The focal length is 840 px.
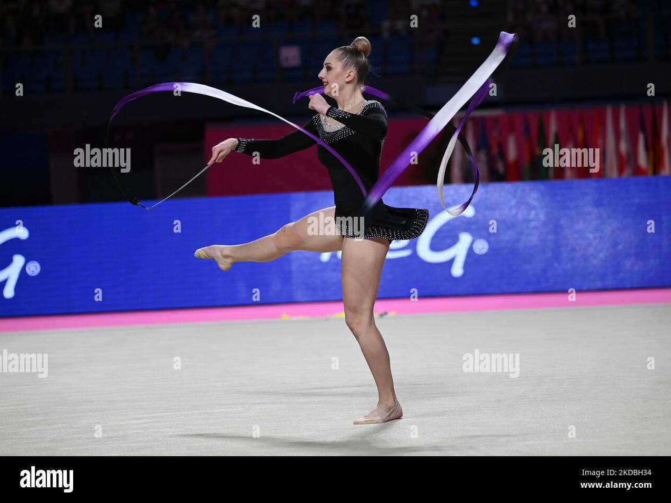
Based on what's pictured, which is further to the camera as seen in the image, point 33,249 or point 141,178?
point 141,178

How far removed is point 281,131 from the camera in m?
14.6

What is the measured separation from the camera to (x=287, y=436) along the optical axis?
3.86 meters

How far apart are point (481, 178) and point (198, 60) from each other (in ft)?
18.1

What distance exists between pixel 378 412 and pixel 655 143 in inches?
467

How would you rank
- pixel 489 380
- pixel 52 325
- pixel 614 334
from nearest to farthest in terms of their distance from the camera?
pixel 489 380
pixel 614 334
pixel 52 325

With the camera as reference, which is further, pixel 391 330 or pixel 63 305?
pixel 63 305

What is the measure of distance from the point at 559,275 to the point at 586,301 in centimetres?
82

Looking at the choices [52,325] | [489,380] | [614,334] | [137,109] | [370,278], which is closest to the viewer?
[370,278]

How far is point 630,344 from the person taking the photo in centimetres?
629

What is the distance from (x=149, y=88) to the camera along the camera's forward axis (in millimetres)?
4325

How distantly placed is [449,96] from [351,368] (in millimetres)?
9411

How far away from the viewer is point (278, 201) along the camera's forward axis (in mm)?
10336

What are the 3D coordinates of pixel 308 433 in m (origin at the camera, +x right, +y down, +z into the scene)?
(-0.12, 0.85, 3.90)

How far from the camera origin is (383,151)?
1507 centimetres

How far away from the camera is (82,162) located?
15.8m

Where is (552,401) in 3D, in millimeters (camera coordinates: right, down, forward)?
(1146, 794, 4433)

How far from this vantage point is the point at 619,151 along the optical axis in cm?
1465

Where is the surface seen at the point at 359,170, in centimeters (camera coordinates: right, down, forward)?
(12, -40, 413)

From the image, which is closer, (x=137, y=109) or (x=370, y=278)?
(x=370, y=278)

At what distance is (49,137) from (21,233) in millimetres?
6985

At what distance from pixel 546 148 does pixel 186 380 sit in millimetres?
10342

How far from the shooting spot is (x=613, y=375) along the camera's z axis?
5.10 m
